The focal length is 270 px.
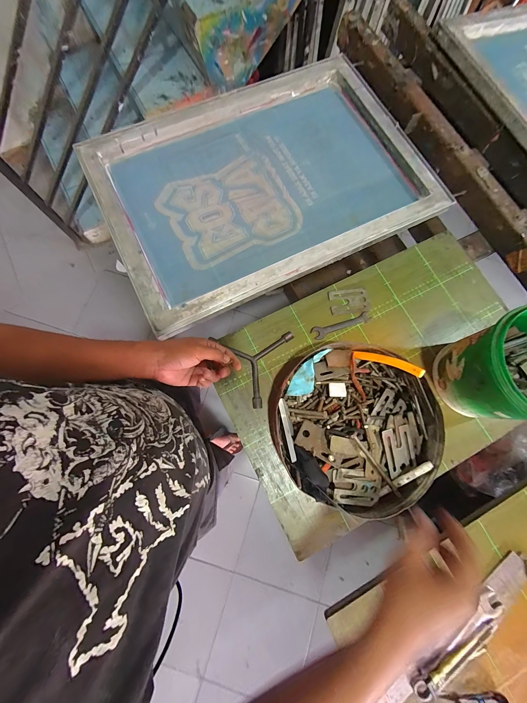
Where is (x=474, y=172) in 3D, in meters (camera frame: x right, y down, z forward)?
(0.445, -0.378, 0.563)

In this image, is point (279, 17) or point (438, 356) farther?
point (279, 17)

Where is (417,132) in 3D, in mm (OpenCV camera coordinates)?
(355, -504, 615)

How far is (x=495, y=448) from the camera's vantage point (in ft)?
2.892

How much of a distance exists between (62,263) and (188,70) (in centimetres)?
113.3

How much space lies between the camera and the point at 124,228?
0.523 metres

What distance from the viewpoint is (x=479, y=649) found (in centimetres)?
40.4

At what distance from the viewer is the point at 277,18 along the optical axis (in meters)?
1.006

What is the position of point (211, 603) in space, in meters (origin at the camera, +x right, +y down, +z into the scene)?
(-0.235, 1.138, 1.206)

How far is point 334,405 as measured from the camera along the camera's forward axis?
0.467 meters

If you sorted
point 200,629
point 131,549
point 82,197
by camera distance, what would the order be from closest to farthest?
point 131,549 < point 200,629 < point 82,197

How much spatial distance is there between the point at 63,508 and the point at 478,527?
23.39 inches

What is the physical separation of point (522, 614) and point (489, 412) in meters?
0.334

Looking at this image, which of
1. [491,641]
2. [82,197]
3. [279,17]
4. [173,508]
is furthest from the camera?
[82,197]

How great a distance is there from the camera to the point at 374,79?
0.624 m

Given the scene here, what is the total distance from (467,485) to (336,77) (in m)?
1.320

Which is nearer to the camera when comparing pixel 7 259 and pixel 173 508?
pixel 173 508

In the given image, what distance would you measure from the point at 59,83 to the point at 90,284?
95.3 cm

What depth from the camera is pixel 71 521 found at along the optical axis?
0.197 metres

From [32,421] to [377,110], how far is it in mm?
834

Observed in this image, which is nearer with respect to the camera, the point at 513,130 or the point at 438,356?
the point at 438,356

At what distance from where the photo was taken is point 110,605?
198mm

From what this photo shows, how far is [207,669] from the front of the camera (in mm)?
1119
